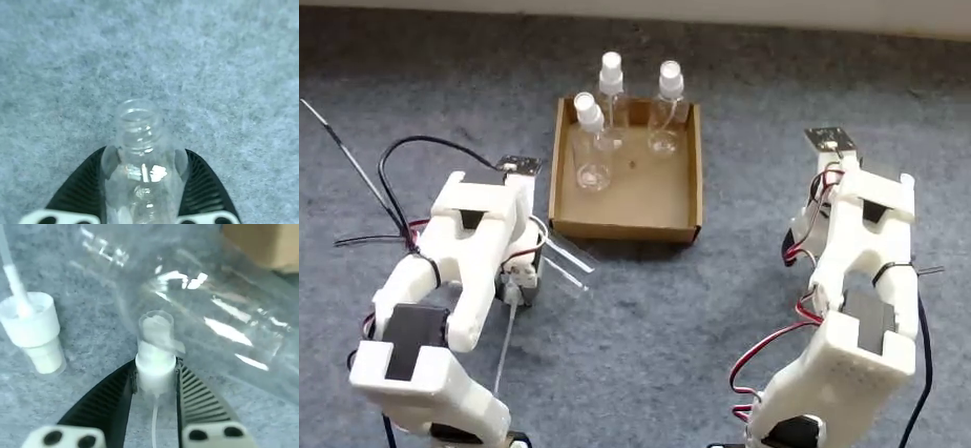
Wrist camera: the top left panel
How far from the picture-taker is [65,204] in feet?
0.258

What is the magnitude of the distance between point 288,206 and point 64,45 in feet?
0.586

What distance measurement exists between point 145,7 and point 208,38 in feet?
0.112

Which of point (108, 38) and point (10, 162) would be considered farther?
point (10, 162)

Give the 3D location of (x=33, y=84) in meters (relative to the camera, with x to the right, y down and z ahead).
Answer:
(-0.068, -0.015, 0.118)

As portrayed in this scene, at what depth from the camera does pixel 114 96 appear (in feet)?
0.392

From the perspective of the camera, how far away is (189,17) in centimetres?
10.2

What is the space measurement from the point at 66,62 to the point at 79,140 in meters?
0.048

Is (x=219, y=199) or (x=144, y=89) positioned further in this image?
(x=144, y=89)

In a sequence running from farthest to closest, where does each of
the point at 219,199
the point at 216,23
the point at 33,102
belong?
the point at 33,102, the point at 216,23, the point at 219,199

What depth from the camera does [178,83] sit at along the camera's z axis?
115mm

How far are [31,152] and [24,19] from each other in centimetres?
8.2

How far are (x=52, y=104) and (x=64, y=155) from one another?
0.036 meters

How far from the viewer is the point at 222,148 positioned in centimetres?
13.2

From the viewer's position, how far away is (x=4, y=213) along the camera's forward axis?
0.536 ft

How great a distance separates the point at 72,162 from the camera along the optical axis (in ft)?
0.459

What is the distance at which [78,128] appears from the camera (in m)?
0.129

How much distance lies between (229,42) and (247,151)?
0.068 meters

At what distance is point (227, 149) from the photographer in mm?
132

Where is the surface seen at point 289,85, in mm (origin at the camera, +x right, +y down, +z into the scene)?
(73, -14, 114)

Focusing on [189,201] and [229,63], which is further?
[229,63]

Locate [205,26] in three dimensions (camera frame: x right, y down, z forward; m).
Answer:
(0.024, -0.042, 0.103)

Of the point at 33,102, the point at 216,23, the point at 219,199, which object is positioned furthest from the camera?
the point at 33,102
